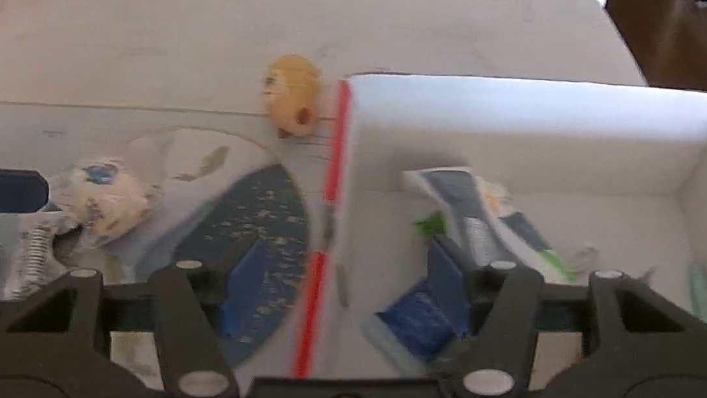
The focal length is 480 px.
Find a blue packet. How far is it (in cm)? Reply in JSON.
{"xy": [417, 321], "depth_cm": 27.7}
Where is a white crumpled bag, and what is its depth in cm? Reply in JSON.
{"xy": [107, 201], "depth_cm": 32.1}
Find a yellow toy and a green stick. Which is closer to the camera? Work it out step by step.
Yellow toy: pixel (294, 94), depth ≈ 38.9 cm
Green stick: pixel (702, 292), depth ≈ 26.8 cm
Comparison: 26.8 < 38.9
Closer: green stick
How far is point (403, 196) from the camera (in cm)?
36.0
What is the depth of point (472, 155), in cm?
32.8
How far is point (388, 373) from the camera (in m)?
0.268
